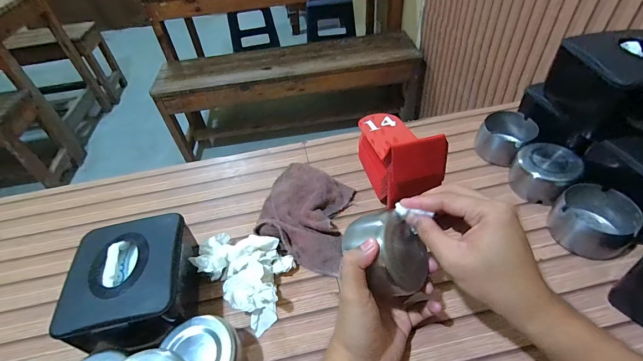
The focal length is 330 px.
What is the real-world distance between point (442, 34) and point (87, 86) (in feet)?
6.851

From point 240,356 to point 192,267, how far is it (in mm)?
117

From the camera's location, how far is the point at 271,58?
1.462m

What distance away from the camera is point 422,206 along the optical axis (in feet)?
1.018

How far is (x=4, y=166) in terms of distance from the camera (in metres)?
1.501

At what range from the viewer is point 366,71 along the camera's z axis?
1.493 meters

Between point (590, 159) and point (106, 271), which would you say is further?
point (590, 159)

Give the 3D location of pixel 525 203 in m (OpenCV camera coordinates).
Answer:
(0.294, 0.033, 0.471)

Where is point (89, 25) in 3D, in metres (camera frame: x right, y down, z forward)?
(-1.492, -0.997, 2.102)

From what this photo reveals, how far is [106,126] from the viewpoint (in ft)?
6.924

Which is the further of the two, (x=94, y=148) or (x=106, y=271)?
(x=94, y=148)

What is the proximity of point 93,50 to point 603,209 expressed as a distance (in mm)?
2674

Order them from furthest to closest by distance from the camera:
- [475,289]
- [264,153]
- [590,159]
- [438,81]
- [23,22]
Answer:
[23,22] → [438,81] → [264,153] → [590,159] → [475,289]

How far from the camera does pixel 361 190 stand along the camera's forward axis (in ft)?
1.661

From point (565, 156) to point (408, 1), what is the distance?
1351 mm

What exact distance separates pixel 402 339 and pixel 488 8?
1020 mm

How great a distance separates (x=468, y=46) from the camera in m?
1.108

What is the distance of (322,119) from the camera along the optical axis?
1835 mm

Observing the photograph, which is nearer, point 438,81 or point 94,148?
point 438,81

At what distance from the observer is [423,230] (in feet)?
0.999

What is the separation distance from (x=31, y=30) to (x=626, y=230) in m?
2.474

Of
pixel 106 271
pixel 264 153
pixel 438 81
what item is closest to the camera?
pixel 106 271

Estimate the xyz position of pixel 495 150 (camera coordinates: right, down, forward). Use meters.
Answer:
(0.276, -0.048, 0.517)
